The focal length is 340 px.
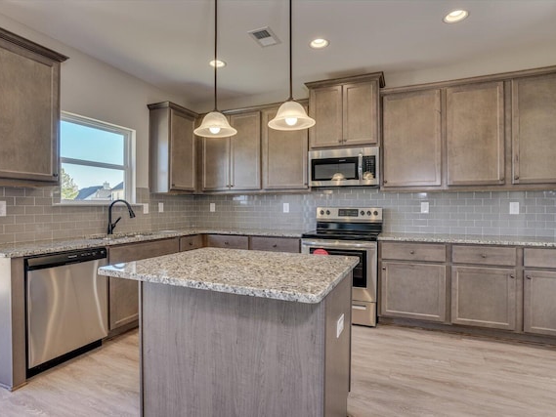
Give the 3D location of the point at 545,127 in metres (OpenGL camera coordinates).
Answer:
(2.42, 0.74, -3.12)

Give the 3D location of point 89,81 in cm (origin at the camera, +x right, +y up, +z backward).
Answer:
(-186, 125, -326)

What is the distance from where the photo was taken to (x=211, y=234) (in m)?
4.16

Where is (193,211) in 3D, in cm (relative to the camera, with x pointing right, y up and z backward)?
(-125, -4, -494)

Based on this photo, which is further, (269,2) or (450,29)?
(450,29)

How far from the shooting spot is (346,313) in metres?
1.86

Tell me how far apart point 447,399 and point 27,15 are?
409 cm

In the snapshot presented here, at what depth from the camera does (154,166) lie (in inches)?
160

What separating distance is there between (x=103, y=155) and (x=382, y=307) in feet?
10.9

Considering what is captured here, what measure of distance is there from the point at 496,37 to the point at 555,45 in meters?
0.69

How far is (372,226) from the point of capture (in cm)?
391

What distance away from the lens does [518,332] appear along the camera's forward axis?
3.05 metres

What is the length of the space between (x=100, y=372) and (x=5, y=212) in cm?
146

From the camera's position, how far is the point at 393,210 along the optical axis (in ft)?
12.8

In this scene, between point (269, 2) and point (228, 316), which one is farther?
point (269, 2)

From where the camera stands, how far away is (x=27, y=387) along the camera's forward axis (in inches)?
87.3

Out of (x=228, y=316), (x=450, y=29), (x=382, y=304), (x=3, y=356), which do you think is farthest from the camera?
(x=382, y=304)

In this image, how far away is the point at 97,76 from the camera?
3346mm

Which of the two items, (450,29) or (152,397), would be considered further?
(450,29)

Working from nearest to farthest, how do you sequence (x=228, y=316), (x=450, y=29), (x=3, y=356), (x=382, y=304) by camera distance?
(x=228, y=316) → (x=3, y=356) → (x=450, y=29) → (x=382, y=304)

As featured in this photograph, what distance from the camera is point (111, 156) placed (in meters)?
3.65

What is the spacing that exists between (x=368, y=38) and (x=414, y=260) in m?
2.10

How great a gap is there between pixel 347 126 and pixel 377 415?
8.86ft
